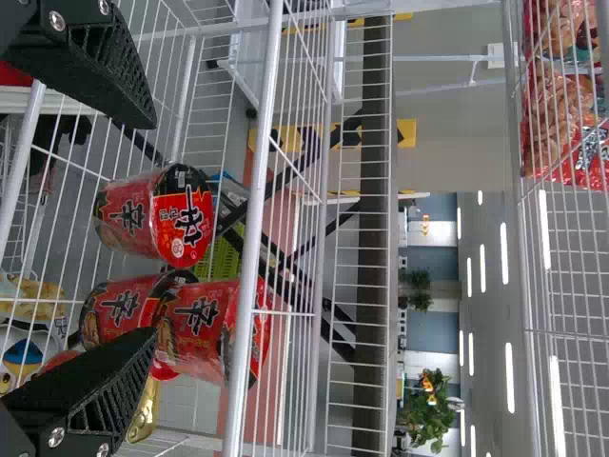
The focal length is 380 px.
Along the camera's viewing axis, point x=460, y=145 is 5.4 feet out.
The range from the camera to point x=416, y=117 is 5.4 feet.
By my estimate, point x=461, y=111 is 5.3 feet from the camera.
Point x=484, y=99 lies at a distance from point x=476, y=125 of about 0.4 feet.
The photo places point x=476, y=125 at a depth of 5.1 feet.
By my estimate, point x=484, y=99 is 5.2 feet from the camera.
Point x=460, y=145 and point x=461, y=111 are 0.5 feet apart.
